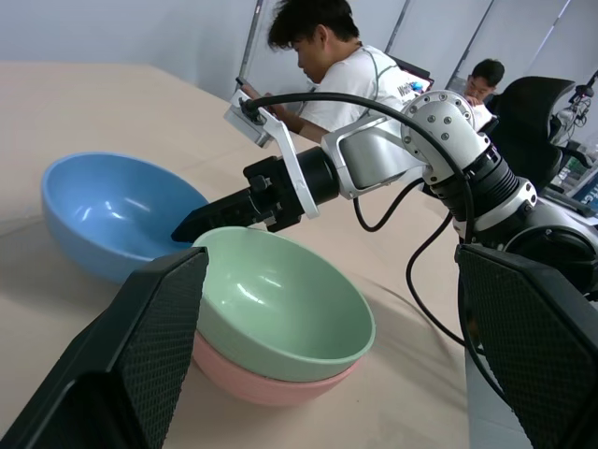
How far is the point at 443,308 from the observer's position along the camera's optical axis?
1.388ft

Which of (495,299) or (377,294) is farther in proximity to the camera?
(377,294)

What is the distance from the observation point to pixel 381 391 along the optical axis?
29.2cm

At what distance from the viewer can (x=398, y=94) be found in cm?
107.2

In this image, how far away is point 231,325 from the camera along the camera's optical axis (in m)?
0.19

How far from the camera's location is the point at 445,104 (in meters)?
0.29

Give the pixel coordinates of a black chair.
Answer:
[533, 103]

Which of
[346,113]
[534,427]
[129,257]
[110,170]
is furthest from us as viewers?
[346,113]

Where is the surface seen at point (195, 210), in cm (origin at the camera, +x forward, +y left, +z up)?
(31.7, 8.9, 1.3)

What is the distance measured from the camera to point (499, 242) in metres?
0.31

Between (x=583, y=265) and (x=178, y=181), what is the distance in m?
0.34

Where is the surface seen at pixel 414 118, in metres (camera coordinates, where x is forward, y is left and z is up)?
(0.294, -0.092, 0.086)

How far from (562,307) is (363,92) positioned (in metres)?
1.05

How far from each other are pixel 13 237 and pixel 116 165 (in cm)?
10.1

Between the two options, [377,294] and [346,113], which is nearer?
[377,294]

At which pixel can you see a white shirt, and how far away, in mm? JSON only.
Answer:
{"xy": [347, 75], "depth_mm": 1023}

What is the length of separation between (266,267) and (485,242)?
19.0cm

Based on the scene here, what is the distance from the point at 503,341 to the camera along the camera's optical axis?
81 mm

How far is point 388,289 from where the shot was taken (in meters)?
0.42
